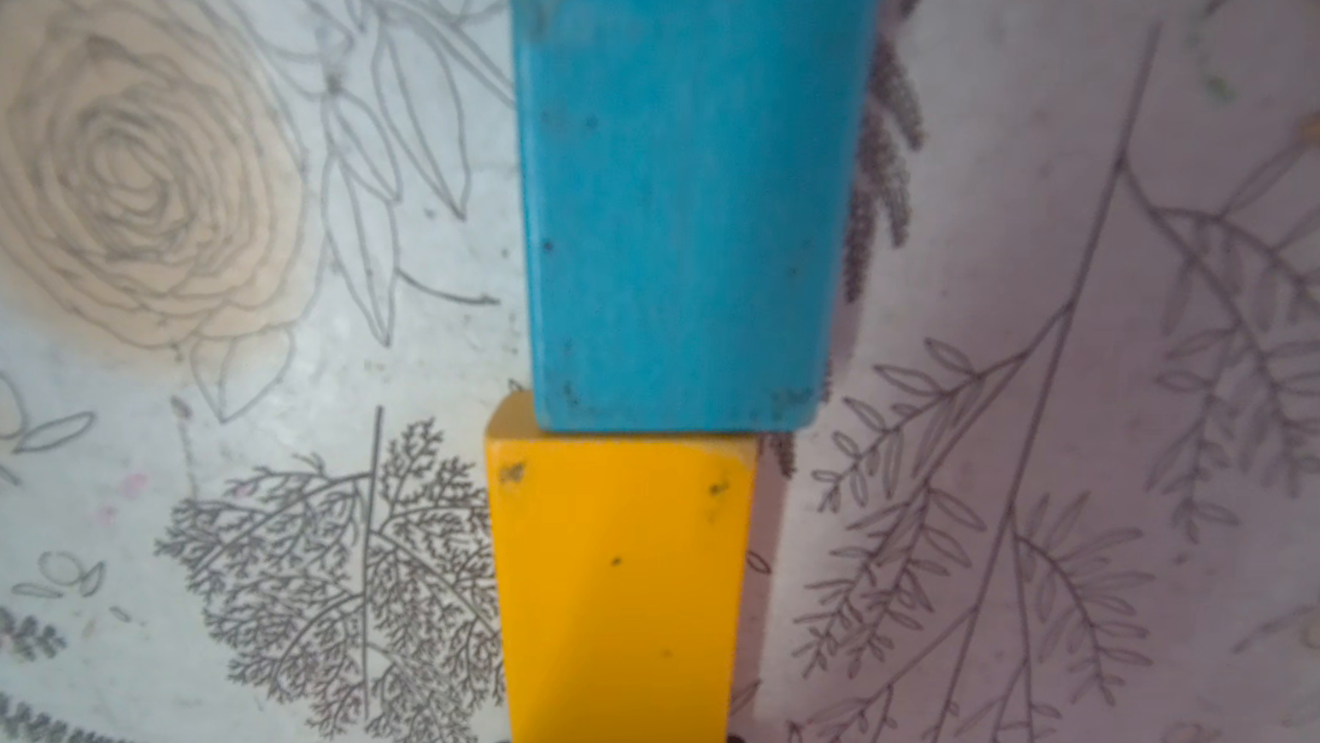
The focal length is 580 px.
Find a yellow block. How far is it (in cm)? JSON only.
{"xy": [618, 516], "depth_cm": 6.5}
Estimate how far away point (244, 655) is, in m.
0.092
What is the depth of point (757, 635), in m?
0.091
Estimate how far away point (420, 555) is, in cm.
8.5
